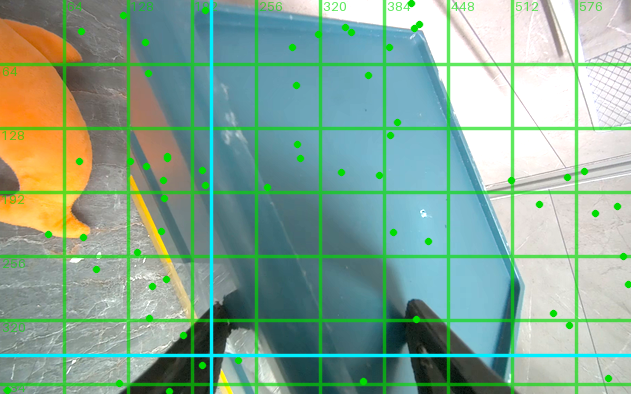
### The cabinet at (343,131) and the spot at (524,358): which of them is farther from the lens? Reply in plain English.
Looking at the cabinet at (343,131) and the spot at (524,358), the one further back is the spot at (524,358).

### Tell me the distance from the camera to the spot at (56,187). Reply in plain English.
The distance between the lens and the spot at (56,187) is 0.180 m.

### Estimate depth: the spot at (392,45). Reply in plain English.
From the lens, the spot at (392,45) is about 0.143 m away.

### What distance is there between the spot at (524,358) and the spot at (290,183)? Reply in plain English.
The actual distance between the spot at (524,358) and the spot at (290,183) is close to 0.878 m.

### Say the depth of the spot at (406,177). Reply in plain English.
The distance between the camera and the spot at (406,177) comes out to 0.124 m.

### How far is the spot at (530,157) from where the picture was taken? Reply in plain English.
In this image, the depth of the spot at (530,157) is roughly 0.568 m.

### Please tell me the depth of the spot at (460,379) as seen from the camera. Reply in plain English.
From the lens, the spot at (460,379) is about 0.063 m away.

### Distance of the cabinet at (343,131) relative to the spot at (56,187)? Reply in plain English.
A straight line from the spot at (56,187) to the cabinet at (343,131) would be 0.229 m long.

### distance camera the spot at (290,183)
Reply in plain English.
The photo places the spot at (290,183) at a depth of 0.080 m.

